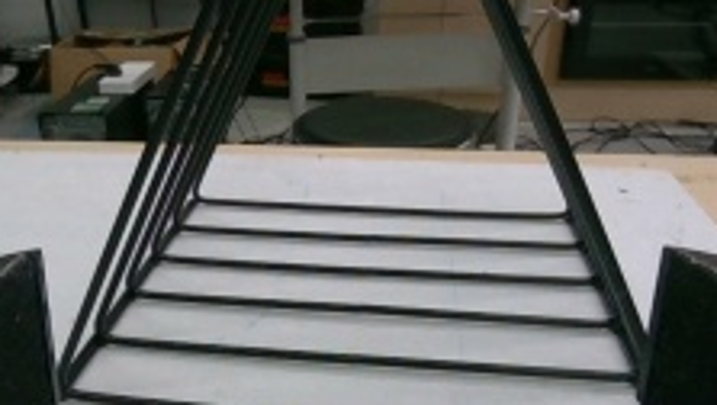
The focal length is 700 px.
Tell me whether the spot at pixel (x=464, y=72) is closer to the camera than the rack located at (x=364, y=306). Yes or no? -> no
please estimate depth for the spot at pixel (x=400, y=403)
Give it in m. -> About 0.222 metres.
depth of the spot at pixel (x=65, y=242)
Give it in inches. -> 12.6 inches, roughly.
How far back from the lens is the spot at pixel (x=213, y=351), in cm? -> 24.3 centimetres, roughly.
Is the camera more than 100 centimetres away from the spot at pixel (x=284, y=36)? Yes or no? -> yes
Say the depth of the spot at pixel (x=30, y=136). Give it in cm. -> Close to 251.3 centimetres.
